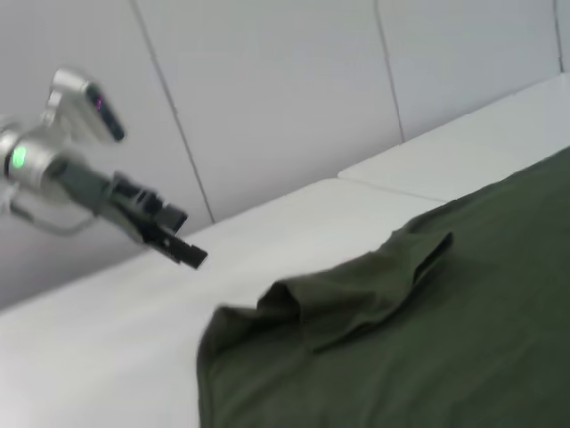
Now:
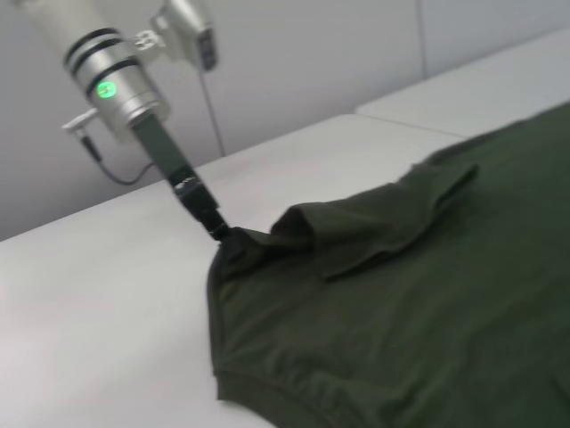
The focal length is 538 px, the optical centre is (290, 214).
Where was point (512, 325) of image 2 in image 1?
[489, 396]
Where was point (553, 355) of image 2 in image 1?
out of view
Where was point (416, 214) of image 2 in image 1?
[397, 282]
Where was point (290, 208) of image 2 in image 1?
[275, 282]
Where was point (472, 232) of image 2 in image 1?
[451, 300]
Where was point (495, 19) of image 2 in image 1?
[468, 84]
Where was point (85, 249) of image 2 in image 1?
[77, 322]
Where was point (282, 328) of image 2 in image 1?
[270, 404]
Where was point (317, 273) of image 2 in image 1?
[304, 344]
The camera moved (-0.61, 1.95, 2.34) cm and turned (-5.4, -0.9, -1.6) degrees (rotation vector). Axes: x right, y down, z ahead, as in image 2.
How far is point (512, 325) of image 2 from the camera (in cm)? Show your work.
Match in image 1: (489, 396)
Lens distortion: small
With the camera's turn undone = (489, 396) rotated by (5.4, 0.9, 1.6) degrees = (489, 347)
Parallax in x = 489 - 512 = -23 px
Pixels from centre = 489 - 290 = 199 px
Depth = (focal length * move right - pixels from centre * move ahead) / parallax = (538 * (-0.61) - 199 * 2.34) / (-23) = (-328.18 - 465.66) / (-23) = -793.84 / (-23) = 34.5 cm
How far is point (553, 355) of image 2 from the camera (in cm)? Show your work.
Match in image 1: out of view, so can't triangulate
Depth by eye ≈ 30.9 cm
